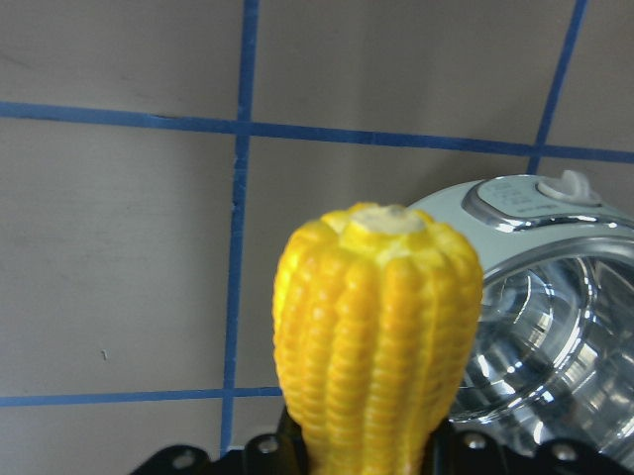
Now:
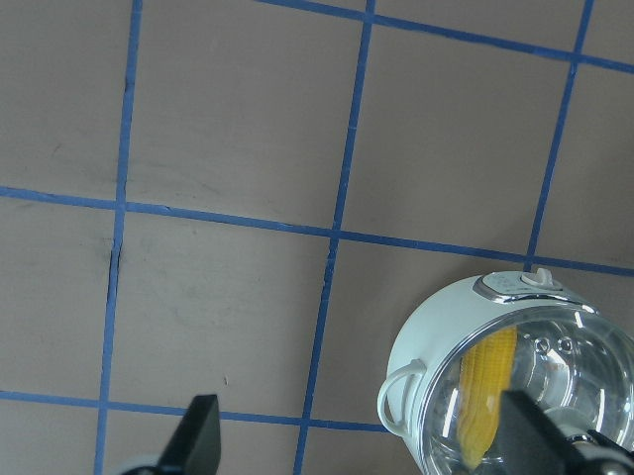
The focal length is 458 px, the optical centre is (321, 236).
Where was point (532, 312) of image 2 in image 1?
[560, 247]
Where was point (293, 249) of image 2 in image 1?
[177, 158]
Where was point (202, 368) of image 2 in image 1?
[64, 342]
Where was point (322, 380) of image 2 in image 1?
[246, 340]
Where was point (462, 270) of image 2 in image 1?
[443, 173]
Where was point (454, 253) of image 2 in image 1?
[429, 150]
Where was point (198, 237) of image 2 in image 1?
[9, 147]
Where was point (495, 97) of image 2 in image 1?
out of view
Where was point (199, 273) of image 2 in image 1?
[25, 205]
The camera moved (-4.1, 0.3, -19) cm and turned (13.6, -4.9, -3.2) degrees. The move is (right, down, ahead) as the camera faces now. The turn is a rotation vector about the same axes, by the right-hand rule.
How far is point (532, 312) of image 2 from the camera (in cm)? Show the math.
In image 1: (560, 247)
Lens distortion: small
Without the rotation = (560, 247) rotated by (-13.6, 4.9, 3.2) degrees = (619, 378)
Shift in x = 619 - 532 = 87 px
Pixels from centre = 619 - 321 = 298 px
Depth = (focal length * move right - pixels from centre * move ahead) / shift = (458 * (-4.1) - 298 * (-19)) / 87 = (-1877.8 - (-5662)) / 87 = 3784.2 / 87 = 43.5 cm
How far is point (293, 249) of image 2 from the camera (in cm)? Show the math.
In image 1: (177, 158)
Lens distortion: small
Without the rotation = (177, 158) rotated by (-13.6, 4.9, 3.2) degrees = (222, 261)
Shift in x = 222 - 293 = -71 px
Pixels from centre = 222 - 321 = -99 px
Depth = (focal length * move right - pixels from centre * move ahead) / shift = (458 * (-4.1) - (-99) * (-19)) / (-71) = (-1877.8 - 1881) / (-71) = -3758.8 / (-71) = 52.9 cm
